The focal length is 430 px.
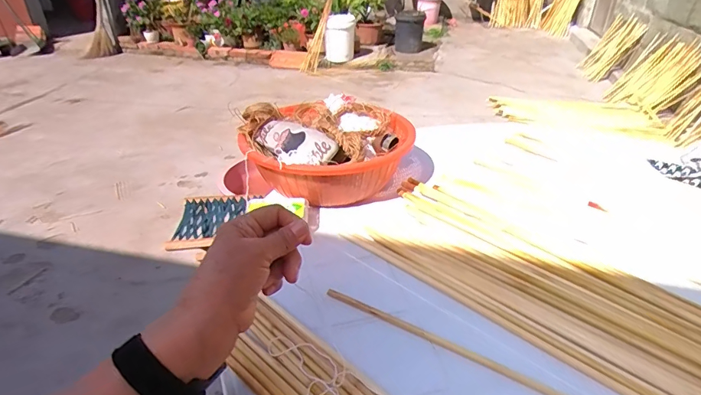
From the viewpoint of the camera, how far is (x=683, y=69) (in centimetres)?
202.6

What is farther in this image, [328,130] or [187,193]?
[187,193]

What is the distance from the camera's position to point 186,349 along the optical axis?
30.0cm

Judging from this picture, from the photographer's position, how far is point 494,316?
1.561 feet

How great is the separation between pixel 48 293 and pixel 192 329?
1472 millimetres

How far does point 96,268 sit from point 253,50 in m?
1.757

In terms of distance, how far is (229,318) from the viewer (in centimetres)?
31.4

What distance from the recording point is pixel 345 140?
613 mm

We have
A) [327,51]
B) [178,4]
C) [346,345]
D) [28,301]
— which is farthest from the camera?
[327,51]

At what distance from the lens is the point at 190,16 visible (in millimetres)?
2534

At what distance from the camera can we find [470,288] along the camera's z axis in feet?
1.650

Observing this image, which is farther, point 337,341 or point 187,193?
point 187,193

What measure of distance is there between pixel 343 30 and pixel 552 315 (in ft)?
8.449

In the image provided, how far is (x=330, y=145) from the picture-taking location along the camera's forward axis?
580 mm

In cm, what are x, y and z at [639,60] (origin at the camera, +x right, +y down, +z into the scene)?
(159.3, -75.8, 237.0)

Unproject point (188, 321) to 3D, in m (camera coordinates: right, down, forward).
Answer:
(-0.113, 0.086, 0.300)

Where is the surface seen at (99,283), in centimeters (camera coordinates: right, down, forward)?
(-85.0, 29.1, 145.3)

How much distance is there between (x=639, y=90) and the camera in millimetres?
2198

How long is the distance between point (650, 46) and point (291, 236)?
2.742 meters

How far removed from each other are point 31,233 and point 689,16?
313.2cm

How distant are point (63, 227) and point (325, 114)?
158.1cm

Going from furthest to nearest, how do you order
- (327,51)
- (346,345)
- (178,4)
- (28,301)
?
(327,51), (178,4), (28,301), (346,345)

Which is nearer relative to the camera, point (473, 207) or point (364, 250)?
point (364, 250)
